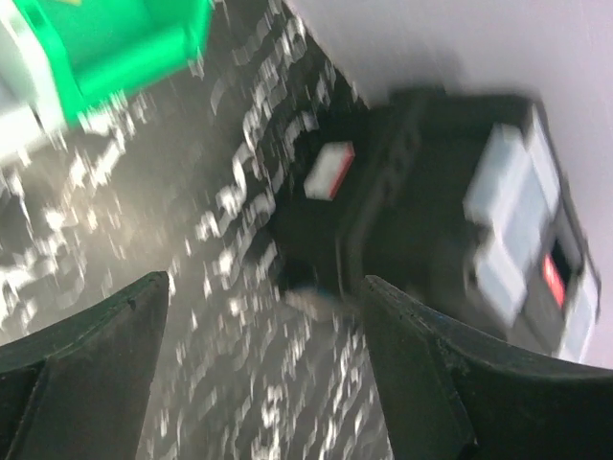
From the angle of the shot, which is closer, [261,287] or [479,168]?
[479,168]

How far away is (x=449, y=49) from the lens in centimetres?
38.4

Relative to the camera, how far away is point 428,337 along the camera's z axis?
0.300 feet

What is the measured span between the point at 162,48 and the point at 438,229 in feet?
0.78

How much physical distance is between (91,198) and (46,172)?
0.121ft

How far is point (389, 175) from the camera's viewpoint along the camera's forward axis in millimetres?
358

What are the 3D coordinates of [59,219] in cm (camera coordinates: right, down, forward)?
(-18.4, -0.8, 29.2)

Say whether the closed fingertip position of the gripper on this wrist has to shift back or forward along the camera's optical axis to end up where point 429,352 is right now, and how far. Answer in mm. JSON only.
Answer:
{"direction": "back", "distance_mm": 59}

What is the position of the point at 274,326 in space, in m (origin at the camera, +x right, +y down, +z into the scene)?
(-0.036, 0.107, 0.458)

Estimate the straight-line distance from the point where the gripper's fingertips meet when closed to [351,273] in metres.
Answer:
0.20

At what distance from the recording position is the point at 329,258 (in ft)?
1.16

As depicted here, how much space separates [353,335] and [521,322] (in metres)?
0.23

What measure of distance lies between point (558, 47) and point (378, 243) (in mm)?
204

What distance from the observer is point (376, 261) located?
329 mm

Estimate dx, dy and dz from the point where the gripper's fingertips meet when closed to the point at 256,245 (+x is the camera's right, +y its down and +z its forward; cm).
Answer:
(-3.6, -0.3, 27.7)

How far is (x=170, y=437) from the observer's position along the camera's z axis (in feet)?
1.25

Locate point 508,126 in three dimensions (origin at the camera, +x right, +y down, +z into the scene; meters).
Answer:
(0.151, -0.078, 0.326)

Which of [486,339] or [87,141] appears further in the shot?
[87,141]

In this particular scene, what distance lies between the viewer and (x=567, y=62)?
0.34 metres

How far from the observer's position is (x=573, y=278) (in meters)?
0.47

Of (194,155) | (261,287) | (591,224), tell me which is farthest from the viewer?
(591,224)

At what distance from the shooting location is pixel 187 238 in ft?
1.21

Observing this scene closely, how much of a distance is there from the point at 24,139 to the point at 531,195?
37.1 cm

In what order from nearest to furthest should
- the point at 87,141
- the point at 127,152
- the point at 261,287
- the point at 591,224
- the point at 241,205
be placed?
the point at 87,141 → the point at 127,152 → the point at 241,205 → the point at 261,287 → the point at 591,224

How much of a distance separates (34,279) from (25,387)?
274 mm

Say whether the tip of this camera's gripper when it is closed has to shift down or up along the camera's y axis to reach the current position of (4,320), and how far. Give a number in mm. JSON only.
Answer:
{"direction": "down", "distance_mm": 45}

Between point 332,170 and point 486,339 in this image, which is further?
point 332,170
